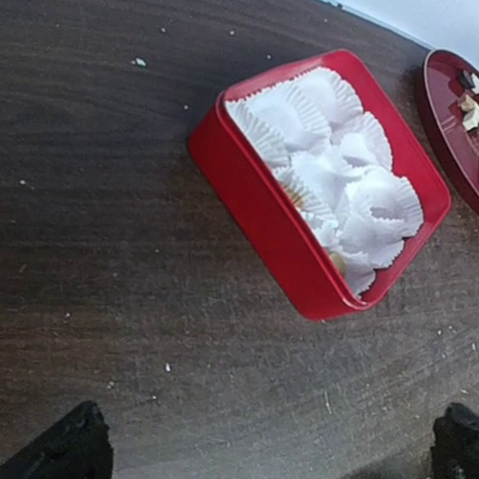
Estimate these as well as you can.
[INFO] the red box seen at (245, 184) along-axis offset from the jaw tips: 21.0 centimeters
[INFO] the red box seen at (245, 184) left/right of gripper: Left
